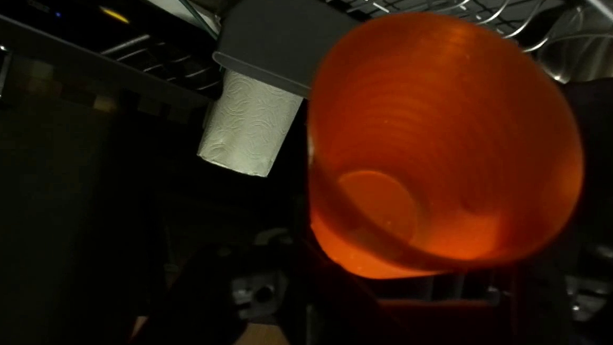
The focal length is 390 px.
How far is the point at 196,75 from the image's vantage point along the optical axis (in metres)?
0.268

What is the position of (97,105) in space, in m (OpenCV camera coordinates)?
(-0.644, -0.207, 1.201)

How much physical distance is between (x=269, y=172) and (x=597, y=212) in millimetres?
444

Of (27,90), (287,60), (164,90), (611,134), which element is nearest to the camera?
(164,90)

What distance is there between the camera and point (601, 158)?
30.9cm

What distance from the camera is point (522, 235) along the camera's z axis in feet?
0.387

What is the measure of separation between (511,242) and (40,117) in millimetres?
1340

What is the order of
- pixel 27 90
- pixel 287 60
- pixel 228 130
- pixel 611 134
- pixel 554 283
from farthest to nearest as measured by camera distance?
1. pixel 27 90
2. pixel 228 130
3. pixel 287 60
4. pixel 611 134
5. pixel 554 283

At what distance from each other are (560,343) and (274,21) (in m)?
0.395

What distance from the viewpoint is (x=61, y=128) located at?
3.836 ft

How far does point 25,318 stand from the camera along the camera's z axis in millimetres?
1169

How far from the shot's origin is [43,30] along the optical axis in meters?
0.201

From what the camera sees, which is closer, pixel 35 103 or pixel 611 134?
pixel 611 134

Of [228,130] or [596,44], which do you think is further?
[228,130]

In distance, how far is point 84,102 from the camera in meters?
1.187

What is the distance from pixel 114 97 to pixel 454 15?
111.8cm

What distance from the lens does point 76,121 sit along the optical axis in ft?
3.881

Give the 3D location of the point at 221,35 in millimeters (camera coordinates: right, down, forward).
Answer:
(-85, -137, 388)

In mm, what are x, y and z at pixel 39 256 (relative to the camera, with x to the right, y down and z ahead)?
(-798, 251, 1168)

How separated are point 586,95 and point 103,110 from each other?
4.102 feet

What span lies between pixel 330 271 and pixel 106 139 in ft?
4.257

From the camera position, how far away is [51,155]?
1.165m

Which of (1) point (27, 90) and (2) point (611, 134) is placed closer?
(2) point (611, 134)
